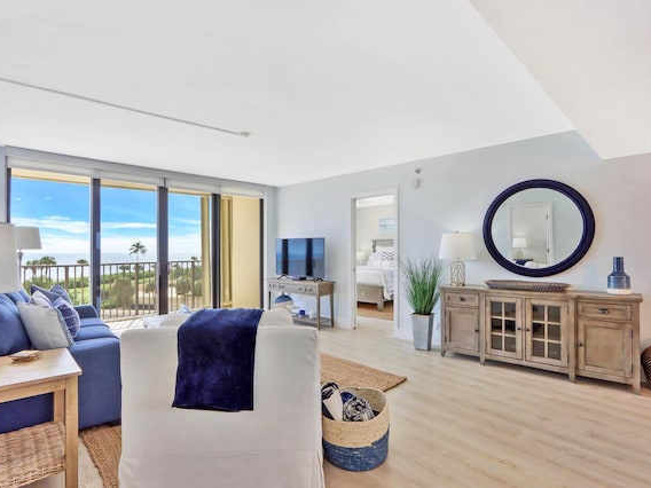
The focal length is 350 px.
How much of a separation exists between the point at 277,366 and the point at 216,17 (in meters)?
1.68

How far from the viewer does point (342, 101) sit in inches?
107

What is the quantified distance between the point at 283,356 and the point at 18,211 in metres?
4.53

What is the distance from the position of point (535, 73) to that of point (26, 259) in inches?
235

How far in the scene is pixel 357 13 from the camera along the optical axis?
5.49 ft

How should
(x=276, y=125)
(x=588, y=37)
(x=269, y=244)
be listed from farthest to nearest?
(x=269, y=244) → (x=276, y=125) → (x=588, y=37)

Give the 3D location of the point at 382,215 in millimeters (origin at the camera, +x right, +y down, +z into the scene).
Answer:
(1410, -694, 8692)

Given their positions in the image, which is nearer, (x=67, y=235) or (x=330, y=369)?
(x=330, y=369)

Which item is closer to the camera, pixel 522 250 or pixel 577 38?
pixel 577 38

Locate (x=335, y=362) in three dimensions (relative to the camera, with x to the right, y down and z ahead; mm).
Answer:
(107, 1256, 3739)

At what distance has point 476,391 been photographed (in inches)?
117

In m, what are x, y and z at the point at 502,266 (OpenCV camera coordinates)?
(1.95, 0.25, 3.84)

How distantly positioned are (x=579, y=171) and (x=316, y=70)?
2.78 meters

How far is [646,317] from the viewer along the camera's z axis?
3073 mm

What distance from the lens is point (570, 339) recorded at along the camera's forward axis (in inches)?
122

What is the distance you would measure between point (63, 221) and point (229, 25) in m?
4.13

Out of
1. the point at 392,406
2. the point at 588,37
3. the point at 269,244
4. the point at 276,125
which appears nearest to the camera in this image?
the point at 588,37

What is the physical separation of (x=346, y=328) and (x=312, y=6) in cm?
446

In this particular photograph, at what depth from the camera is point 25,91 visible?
2.56m

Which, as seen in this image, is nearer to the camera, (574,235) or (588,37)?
(588,37)

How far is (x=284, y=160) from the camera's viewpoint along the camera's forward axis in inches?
183

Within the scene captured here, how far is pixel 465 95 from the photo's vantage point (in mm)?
2563

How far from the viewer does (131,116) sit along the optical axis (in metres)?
3.04
